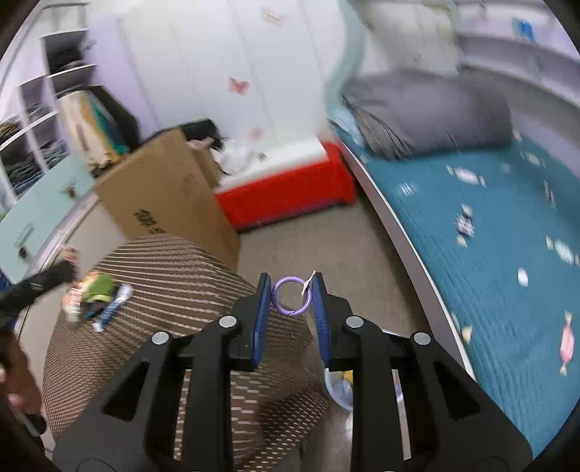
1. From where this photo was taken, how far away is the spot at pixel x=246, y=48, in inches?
Depth: 40 inches.
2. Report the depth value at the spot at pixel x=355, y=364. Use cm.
Looks like 6 centimetres.
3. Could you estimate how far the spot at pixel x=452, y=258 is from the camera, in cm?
Approximately 45 centimetres.
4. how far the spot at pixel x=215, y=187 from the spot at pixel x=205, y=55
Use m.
About 0.87 metres.
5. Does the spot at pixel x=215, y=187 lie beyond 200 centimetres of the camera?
no
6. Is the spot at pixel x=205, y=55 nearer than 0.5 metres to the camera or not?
no
